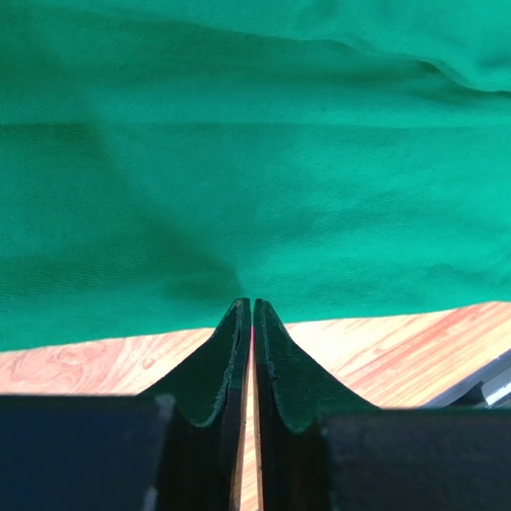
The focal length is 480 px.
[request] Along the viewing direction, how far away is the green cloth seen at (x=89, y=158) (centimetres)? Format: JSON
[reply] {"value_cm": 12.9}
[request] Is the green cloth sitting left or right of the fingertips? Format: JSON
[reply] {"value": "left"}
